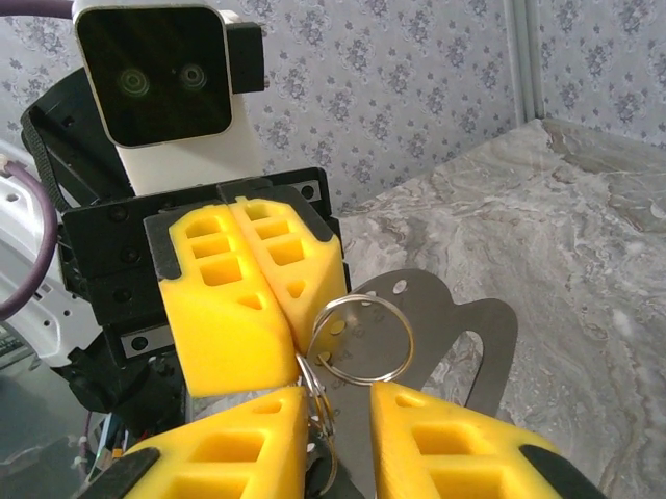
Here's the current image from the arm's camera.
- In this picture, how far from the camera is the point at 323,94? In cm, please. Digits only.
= 68.8
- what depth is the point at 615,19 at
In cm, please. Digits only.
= 57.1
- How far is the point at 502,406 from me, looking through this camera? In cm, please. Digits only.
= 36.1
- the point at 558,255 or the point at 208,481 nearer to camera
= point at 208,481
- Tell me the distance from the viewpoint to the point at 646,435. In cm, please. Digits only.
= 30.5
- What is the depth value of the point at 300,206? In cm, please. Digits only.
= 13.6
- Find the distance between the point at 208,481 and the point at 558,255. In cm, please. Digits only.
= 50.6
